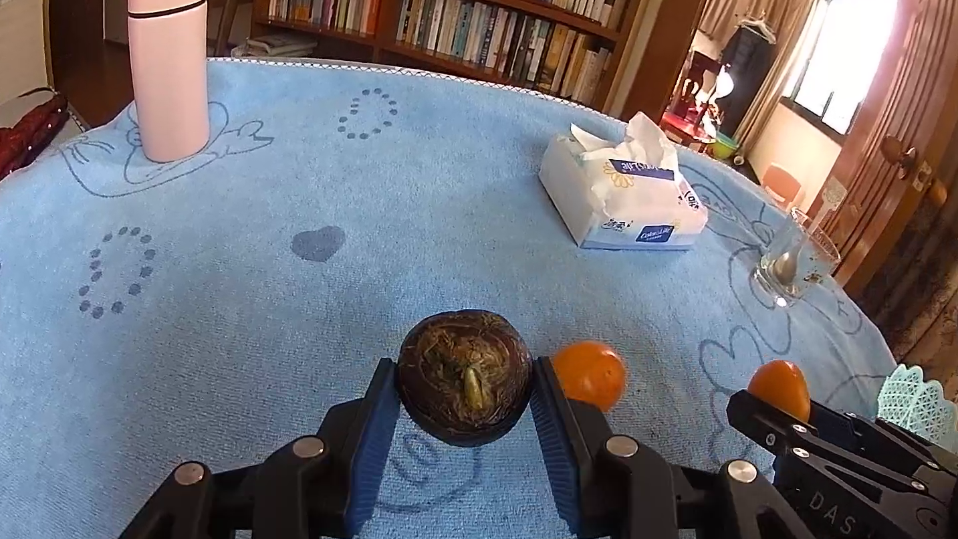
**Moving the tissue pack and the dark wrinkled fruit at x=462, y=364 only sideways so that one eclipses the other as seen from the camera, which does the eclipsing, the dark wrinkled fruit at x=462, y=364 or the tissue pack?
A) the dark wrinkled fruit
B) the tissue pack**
A)

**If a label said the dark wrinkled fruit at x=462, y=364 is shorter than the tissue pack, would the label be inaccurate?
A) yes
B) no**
B)

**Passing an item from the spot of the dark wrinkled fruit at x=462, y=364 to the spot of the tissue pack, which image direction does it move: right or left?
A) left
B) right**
B)

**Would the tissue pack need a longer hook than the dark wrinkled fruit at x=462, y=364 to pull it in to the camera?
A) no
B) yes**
B)

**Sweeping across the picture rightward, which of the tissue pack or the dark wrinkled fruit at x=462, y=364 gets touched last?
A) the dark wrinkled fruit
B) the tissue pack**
B)

